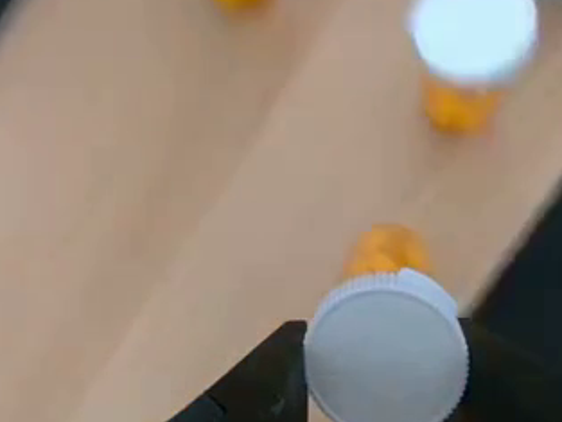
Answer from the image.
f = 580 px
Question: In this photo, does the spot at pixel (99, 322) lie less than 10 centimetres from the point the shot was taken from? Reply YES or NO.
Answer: NO

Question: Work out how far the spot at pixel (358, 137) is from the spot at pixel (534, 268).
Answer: The spot at pixel (358, 137) and the spot at pixel (534, 268) sit about 17.0 centimetres from each other.

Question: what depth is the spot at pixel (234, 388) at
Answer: The spot at pixel (234, 388) has a depth from the camera of 7.5 centimetres.

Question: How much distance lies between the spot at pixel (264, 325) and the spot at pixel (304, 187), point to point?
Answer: Going straight from the spot at pixel (264, 325) to the spot at pixel (304, 187) covers 4.7 centimetres.

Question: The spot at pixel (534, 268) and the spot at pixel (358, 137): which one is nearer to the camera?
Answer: Of the spot at pixel (358, 137) and the spot at pixel (534, 268), the one nearer the lens is the spot at pixel (358, 137).

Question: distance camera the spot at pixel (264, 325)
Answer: The spot at pixel (264, 325) sits 19.0 centimetres from the camera.

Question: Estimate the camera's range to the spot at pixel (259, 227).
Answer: The z-distance from the camera to the spot at pixel (259, 227) is 19.3 centimetres.

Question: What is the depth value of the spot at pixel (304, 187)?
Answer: The distance between the camera and the spot at pixel (304, 187) comes out to 19.1 centimetres.

